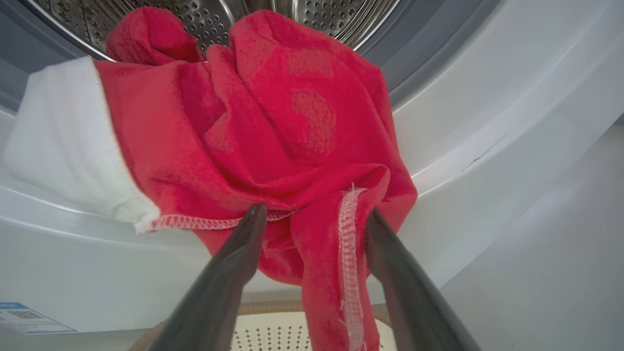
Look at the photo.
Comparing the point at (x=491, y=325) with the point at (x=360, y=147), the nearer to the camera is the point at (x=360, y=147).
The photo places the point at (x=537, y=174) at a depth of 7.5 inches.
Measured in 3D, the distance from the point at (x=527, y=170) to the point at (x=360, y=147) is 6.2 inches.
